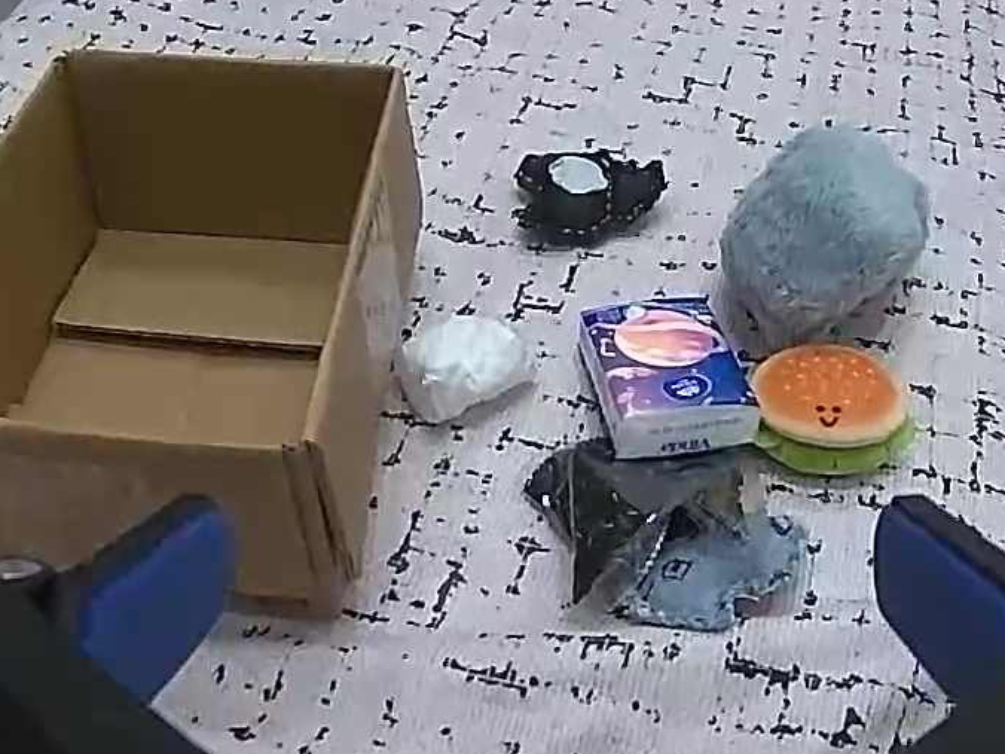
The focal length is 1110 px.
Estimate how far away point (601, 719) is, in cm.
31.1
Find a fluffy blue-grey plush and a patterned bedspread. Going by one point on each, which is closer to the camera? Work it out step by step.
Fluffy blue-grey plush: at (828, 229), depth ~ 38.8 cm
Patterned bedspread: at (680, 2), depth ~ 65.0 cm
Compare the depths: 38.8 < 65.0
Closer: fluffy blue-grey plush
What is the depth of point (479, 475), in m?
0.389
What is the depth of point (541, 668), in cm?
31.9
